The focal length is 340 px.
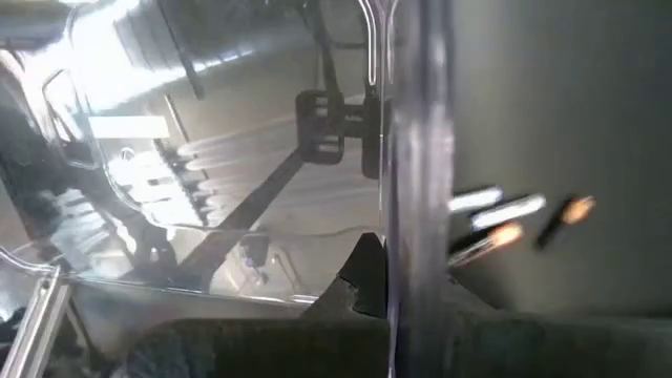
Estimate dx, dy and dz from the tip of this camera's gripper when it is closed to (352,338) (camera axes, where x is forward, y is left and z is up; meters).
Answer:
(-0.075, 0.009, 0.004)

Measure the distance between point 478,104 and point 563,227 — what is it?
10.2 centimetres

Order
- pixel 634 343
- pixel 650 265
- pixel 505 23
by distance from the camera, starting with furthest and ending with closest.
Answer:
pixel 650 265, pixel 505 23, pixel 634 343

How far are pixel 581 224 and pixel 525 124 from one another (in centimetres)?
7.9

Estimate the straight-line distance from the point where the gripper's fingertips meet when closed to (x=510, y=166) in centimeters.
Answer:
15.8

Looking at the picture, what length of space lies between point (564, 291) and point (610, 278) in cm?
3.0

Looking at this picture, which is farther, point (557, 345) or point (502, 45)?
point (502, 45)

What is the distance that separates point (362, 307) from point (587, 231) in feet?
0.758

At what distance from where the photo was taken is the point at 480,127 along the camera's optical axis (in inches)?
8.70

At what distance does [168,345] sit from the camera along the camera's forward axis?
35 millimetres

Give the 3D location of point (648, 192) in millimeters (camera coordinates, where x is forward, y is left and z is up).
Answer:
(216, -197, -1)

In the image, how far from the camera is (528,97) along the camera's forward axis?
212 mm

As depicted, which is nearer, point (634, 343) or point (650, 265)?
point (634, 343)

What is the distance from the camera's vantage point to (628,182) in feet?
0.709

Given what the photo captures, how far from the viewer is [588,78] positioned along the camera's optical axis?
20.4 cm

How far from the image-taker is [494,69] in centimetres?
21.1

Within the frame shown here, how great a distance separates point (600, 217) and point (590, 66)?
0.097 m

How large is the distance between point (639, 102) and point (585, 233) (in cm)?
8.7

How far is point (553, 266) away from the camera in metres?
0.238

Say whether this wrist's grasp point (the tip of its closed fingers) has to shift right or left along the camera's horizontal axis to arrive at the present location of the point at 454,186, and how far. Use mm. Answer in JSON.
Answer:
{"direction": "right", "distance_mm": 68}

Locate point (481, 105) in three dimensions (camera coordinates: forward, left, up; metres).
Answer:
(0.217, -0.090, 0.055)

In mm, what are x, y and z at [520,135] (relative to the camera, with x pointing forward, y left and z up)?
(219, -116, 35)

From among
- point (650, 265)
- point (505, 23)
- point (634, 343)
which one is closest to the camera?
point (634, 343)

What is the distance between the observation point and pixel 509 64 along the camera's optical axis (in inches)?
8.21

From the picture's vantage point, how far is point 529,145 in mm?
219

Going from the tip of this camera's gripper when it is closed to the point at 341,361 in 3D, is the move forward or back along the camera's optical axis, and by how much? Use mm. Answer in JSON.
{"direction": "back", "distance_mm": 72}

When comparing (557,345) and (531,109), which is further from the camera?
(531,109)
